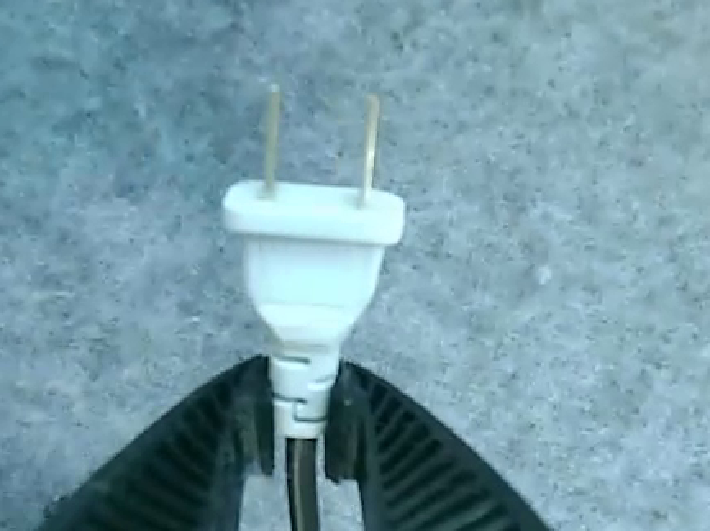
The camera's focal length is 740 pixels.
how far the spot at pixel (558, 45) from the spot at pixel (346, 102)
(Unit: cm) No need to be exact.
5 cm.

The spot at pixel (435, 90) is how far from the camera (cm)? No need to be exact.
16 cm.

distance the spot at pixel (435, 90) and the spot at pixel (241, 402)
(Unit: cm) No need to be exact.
8 cm.

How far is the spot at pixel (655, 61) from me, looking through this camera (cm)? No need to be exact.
16 cm.

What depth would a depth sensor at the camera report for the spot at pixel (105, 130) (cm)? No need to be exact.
16 cm.

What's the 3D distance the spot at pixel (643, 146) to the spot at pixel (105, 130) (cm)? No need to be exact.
12 cm.

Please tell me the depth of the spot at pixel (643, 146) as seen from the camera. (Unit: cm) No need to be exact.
17 cm.

